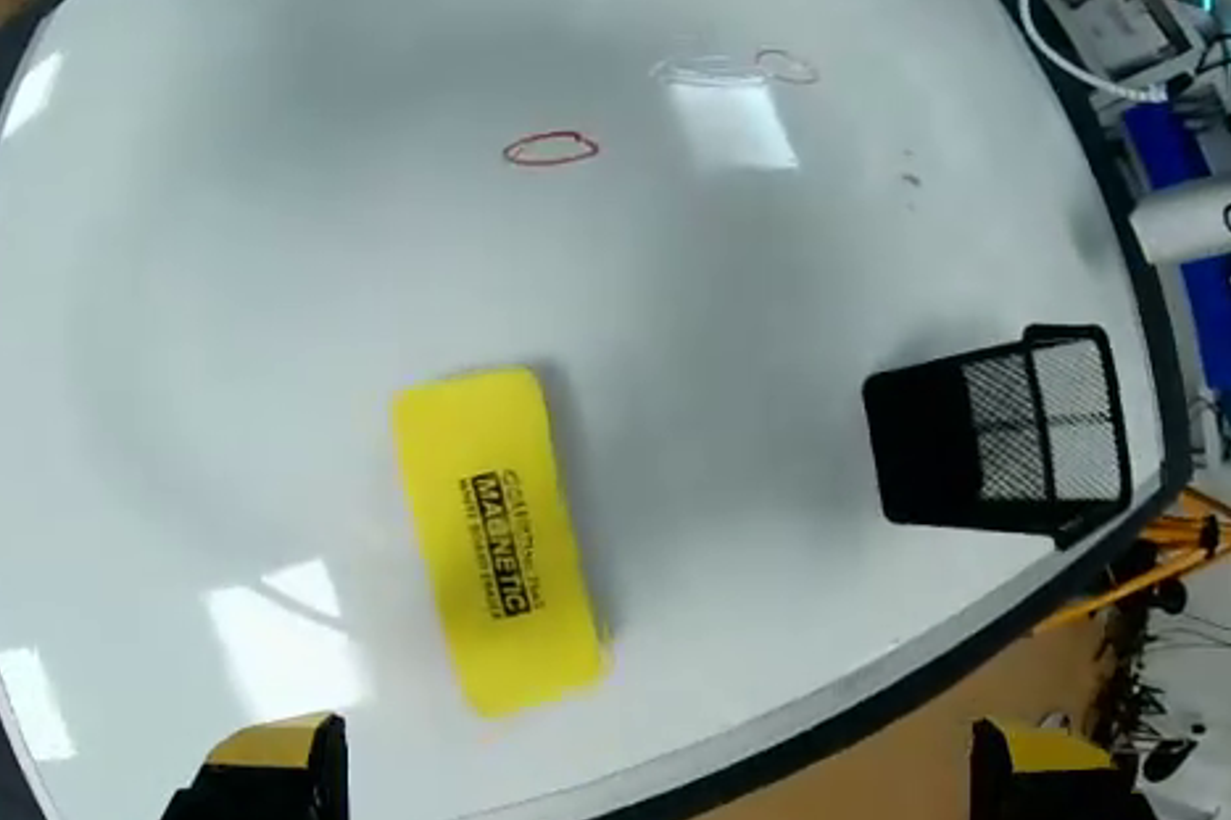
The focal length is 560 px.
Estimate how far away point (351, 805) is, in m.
0.170
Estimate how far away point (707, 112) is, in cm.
22.2
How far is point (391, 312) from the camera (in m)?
0.180
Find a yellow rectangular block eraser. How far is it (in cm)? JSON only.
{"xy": [473, 436], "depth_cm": 16.5}
